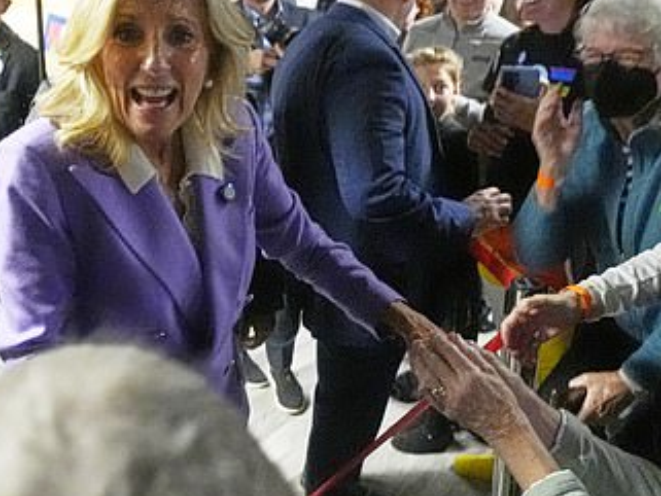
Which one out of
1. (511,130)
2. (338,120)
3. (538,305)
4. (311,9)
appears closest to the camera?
(538,305)

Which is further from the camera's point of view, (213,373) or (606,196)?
(606,196)

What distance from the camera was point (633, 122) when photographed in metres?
1.99

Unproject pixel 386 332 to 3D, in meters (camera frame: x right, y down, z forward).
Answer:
(0.12, 0.19, 1.84)

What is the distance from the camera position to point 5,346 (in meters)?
1.32

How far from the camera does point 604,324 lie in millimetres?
2104

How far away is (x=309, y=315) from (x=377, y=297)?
57cm

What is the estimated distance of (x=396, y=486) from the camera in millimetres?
3055

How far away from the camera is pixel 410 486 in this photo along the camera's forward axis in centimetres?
306

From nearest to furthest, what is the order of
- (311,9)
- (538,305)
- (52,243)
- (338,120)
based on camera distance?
(52,243) → (538,305) → (338,120) → (311,9)

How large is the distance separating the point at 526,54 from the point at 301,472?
5.60 ft

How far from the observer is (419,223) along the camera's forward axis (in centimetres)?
225

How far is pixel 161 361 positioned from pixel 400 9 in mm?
2238

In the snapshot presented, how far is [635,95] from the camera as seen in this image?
196 centimetres

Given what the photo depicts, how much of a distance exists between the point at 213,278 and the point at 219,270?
3cm

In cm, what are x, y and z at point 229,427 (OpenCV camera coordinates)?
(-4, 6, 29)

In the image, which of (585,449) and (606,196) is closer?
(585,449)

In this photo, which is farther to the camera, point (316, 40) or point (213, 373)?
point (316, 40)

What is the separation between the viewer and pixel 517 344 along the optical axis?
1882 mm

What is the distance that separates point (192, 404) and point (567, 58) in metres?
2.68

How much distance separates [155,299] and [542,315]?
885 millimetres

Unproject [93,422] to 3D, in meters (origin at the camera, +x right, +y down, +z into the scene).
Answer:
(-0.08, 0.06, 0.26)

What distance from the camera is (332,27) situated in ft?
7.40
